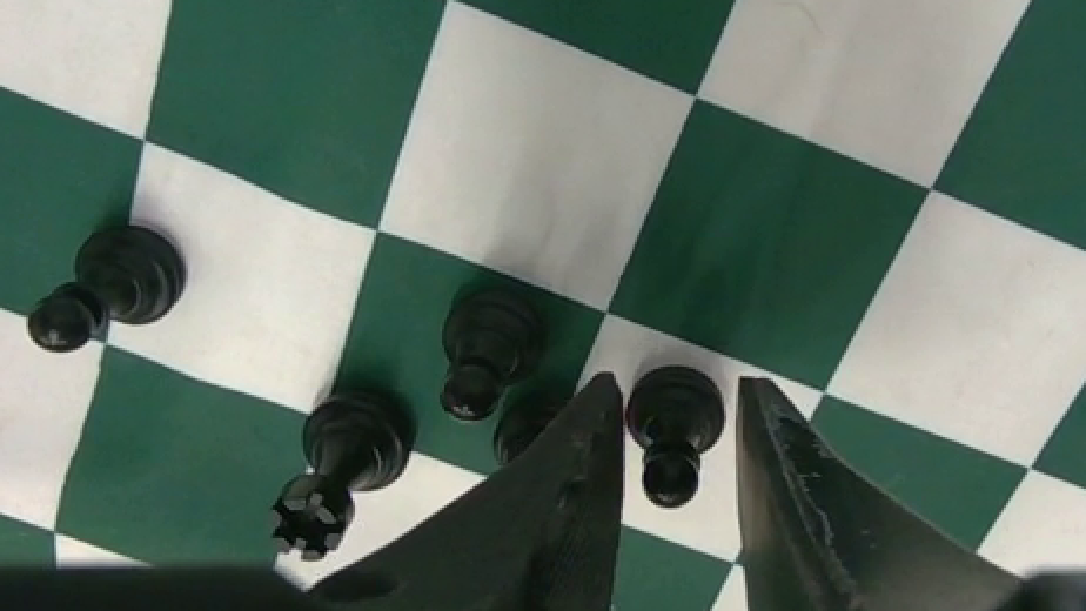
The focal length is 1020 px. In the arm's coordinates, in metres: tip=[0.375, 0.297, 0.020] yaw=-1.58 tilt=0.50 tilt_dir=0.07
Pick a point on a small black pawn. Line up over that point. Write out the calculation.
Small black pawn: pixel (673, 419)
Going straight down, the gripper lands at: (685, 357)
Error right in the image ≈ -0.001 m
Error up in the image ≈ -0.008 m
Image right, in the arm's axes = (cos(yaw), sin(yaw)) = (cos(-1.58), sin(-1.58)) = (-0.009, -1.000)
Image up, in the arm's axes = (-sin(yaw), cos(yaw)) = (1.000, -0.009)
Move = error right * image right + error up * image up = -0.001 * (-0.009, -1.000) + (-0.008) * (1.000, -0.009) = (-0.008, 0.001) m
Goal = tip + move = (0.375, 0.297) + (-0.008, 0.001) = (0.367, 0.298) m
Distance to move = sqrt((-0.008)^2 + 0.001^2) = 0.008 m
Lined up before the move (within 0.02 m)? 0.008 < 0.02, so yes
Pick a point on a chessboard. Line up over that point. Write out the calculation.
Chessboard: pixel (729, 19)
Going straight down, the gripper lands at: (685, 357)
Error right in the image ≈ 0.008 m
Error up in the image ≈ 0.052 m
Image right, in the arm's axes = (cos(yaw), sin(yaw)) = (cos(-1.58), sin(-1.58)) = (-0.009, -1.000)
Image up, in the arm's axes = (-sin(yaw), cos(yaw)) = (1.000, -0.009)
Move = error right * image right + error up * image up = 0.008 * (-0.009, -1.000) + 0.052 * (1.000, -0.009) = (0.052, -0.008) m
Goal = tip + move = (0.375, 0.297) + (0.052, -0.008) = (0.427, 0.289) m
Distance to move = sqrt(0.052^2 + (-0.008)^2) = 0.053 m
Lined up before the move (within 0.02 m)? 0.053 >= 0.02, so no
